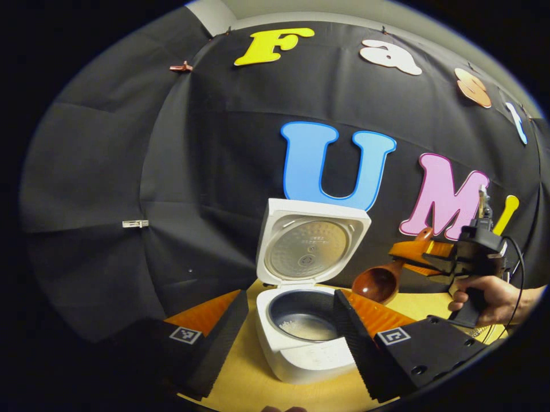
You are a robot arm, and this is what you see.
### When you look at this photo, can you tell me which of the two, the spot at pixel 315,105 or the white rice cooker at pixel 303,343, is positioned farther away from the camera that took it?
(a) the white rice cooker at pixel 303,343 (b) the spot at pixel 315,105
b

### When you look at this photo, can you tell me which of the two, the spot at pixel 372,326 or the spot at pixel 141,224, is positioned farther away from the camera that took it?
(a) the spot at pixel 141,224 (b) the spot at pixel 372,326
a

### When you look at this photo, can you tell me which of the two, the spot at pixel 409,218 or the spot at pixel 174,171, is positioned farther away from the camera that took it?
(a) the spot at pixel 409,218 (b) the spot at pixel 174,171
b

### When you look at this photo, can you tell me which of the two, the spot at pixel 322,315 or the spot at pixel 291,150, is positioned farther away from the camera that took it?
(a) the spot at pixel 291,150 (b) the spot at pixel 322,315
a

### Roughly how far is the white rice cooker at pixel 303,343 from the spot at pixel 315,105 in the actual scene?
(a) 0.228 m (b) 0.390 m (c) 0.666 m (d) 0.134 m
c

